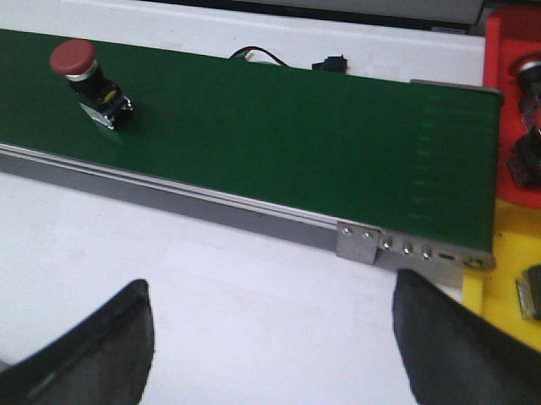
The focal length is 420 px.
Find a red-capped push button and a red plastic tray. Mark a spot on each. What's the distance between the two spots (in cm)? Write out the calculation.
Red-capped push button: pixel (72, 58), depth ≈ 34.3 cm
Red plastic tray: pixel (513, 25), depth ≈ 47.0 cm
Gap across the image ≈ 44.2 cm
Depth gap = 47.0 - 34.3 = 12.7 cm
Distance = √(gap across the image² + depth gap²) = √(44.2² + 12.7²) = 46.0 cm
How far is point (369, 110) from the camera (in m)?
0.371
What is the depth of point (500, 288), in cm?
34.8
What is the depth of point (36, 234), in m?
0.436
